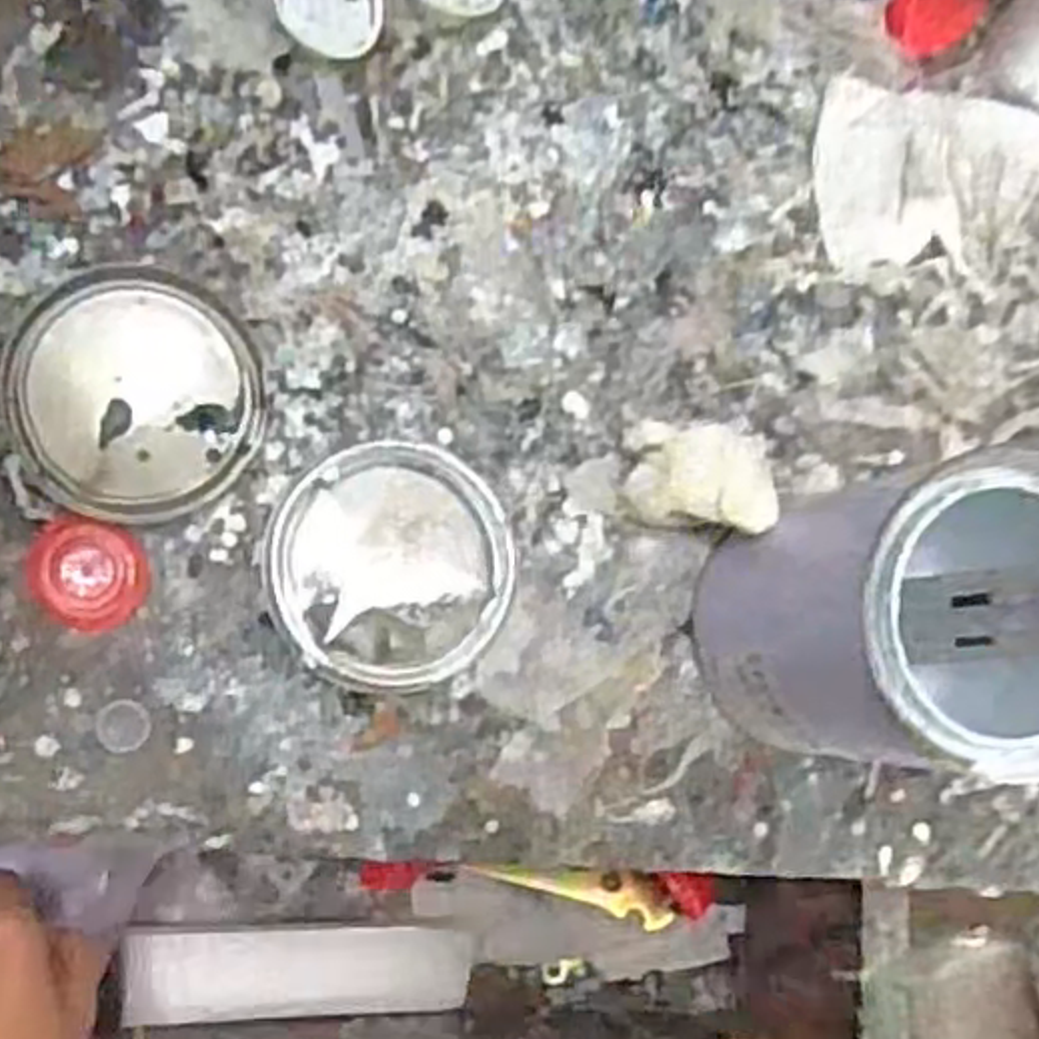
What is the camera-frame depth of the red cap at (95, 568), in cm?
47.3
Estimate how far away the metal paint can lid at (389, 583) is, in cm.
49.1
